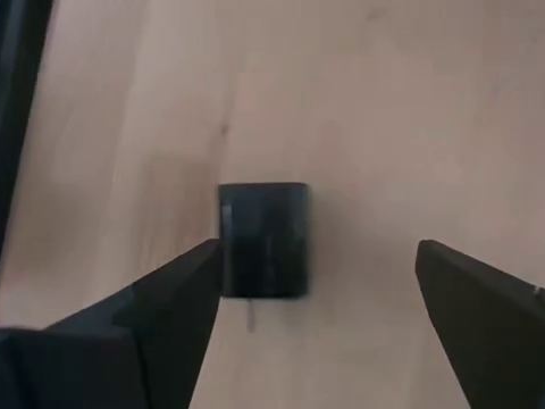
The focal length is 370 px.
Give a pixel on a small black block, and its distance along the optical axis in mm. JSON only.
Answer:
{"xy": [265, 240], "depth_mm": 116}

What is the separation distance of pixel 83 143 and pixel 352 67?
0.118m

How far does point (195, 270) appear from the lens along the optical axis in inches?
3.35

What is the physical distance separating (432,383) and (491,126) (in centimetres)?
10.2

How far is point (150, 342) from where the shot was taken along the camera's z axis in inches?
2.54

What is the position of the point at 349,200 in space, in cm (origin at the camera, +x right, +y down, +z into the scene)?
(3.0, -0.2, 14.5)

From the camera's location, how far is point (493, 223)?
0.453 feet

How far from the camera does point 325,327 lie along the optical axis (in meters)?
0.146

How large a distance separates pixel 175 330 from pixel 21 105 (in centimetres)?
14.2

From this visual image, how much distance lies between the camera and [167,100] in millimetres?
156

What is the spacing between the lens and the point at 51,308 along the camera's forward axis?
0.523 ft

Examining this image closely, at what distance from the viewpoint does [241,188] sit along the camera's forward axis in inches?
4.67

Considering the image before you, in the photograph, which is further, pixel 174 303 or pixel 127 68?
pixel 127 68

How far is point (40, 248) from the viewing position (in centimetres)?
16.1

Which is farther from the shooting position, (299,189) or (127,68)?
(127,68)

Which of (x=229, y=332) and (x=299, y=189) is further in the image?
(x=229, y=332)

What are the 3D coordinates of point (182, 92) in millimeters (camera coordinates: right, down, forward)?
(-38, -47, 155)

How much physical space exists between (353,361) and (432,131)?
0.096 metres
